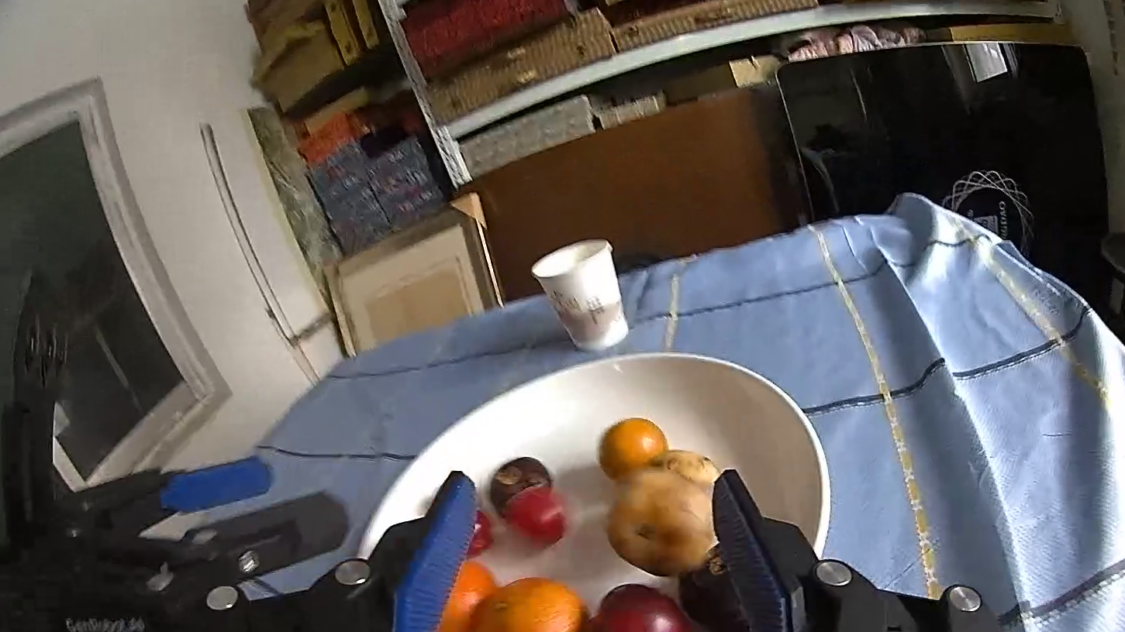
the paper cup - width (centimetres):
6.2
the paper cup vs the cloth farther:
paper cup
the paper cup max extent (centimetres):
10.8
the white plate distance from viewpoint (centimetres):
21.8
